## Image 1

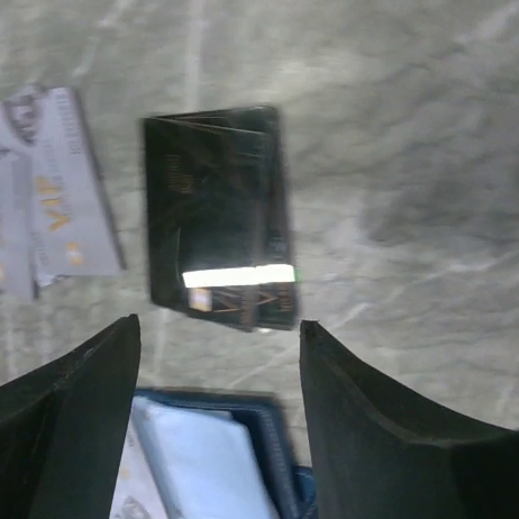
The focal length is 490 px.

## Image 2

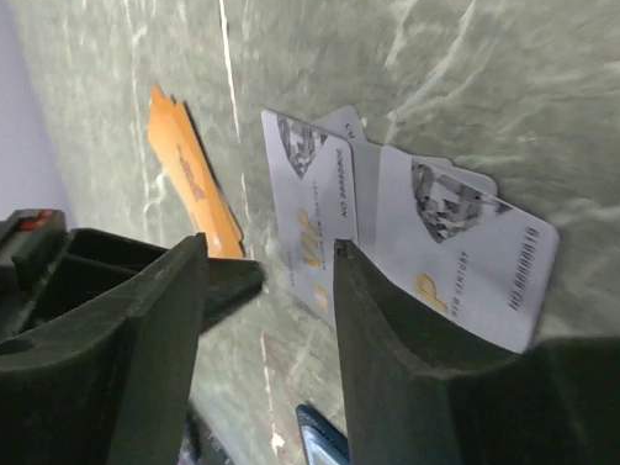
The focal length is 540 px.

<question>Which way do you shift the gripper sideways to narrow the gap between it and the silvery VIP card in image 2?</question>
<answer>right</answer>
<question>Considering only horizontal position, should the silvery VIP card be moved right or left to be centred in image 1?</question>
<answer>right</answer>
